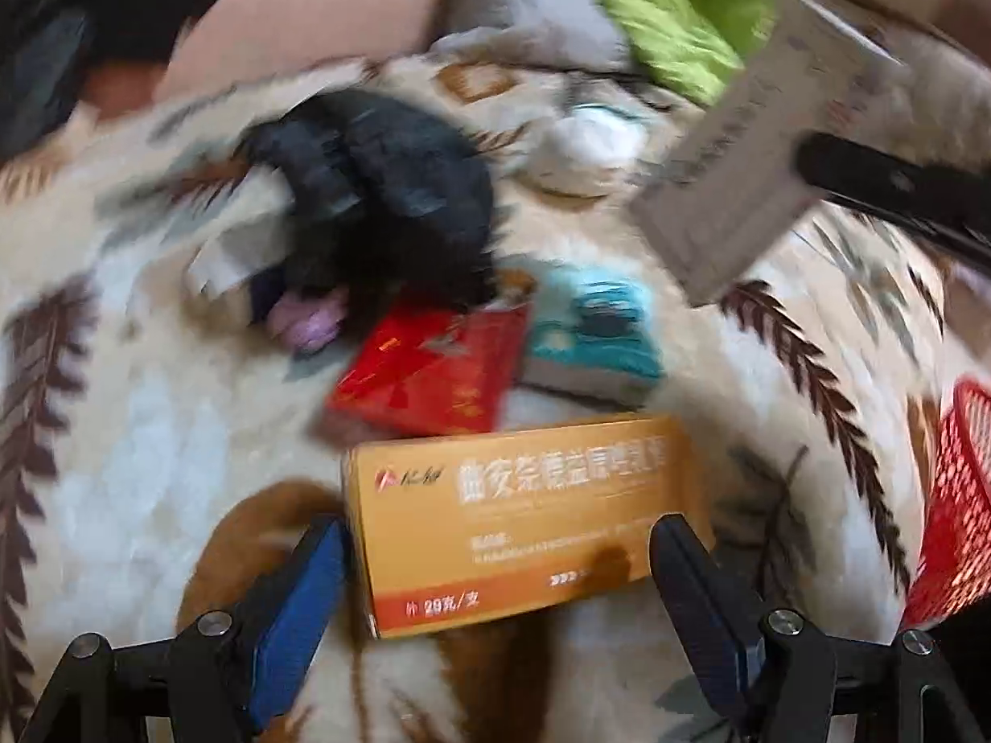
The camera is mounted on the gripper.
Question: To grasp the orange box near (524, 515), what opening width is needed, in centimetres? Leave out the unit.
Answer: 5

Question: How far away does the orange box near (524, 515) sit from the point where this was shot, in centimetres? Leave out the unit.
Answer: 12

